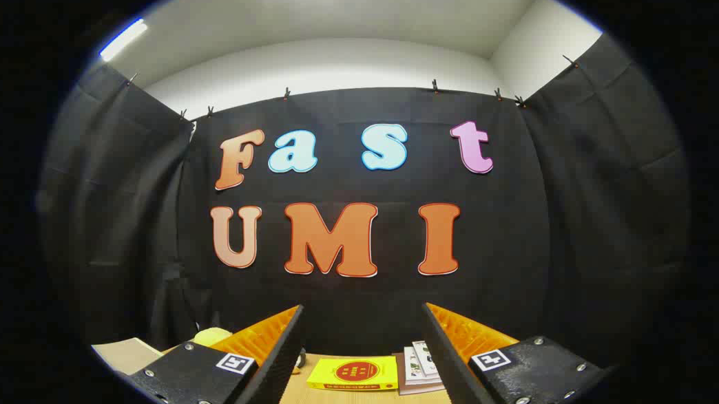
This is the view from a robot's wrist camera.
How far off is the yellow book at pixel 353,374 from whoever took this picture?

48.1 centimetres.

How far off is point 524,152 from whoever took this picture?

88.9 centimetres.

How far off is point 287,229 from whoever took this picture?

93.2 centimetres.

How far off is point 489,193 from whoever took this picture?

86.6 centimetres.

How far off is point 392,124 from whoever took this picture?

98.1 centimetres.

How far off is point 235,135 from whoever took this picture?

110.1 centimetres.

